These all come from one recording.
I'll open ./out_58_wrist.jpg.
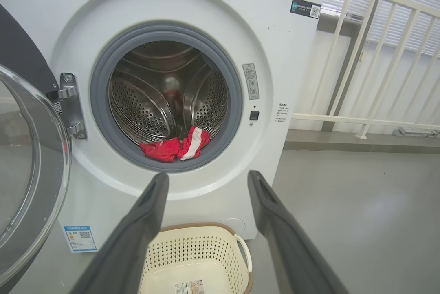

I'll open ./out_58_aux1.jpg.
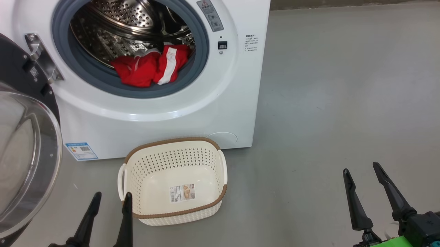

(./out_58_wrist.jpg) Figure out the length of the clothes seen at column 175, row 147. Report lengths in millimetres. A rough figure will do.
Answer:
That's around 92 mm.
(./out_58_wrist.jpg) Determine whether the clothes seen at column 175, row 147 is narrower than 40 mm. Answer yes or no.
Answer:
No.
